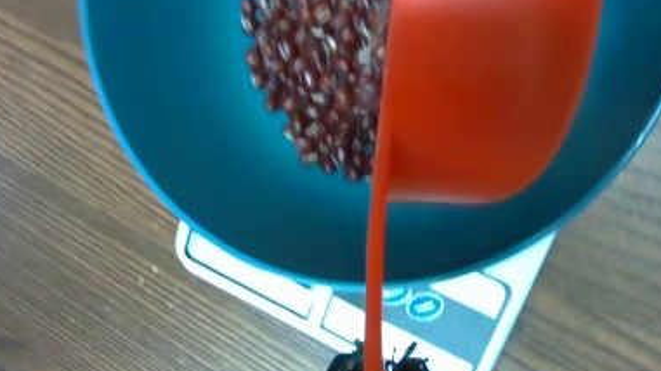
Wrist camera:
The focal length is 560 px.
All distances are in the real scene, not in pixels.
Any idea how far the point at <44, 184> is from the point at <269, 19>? Approx. 18.0 cm
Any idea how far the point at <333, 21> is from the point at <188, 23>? Approx. 5.1 cm
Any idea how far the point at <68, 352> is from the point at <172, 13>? Approx. 21.4 cm
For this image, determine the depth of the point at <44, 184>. Approx. 31.8 cm
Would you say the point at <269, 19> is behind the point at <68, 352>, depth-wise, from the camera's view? No
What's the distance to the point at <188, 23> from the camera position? Approx. 20.1 cm
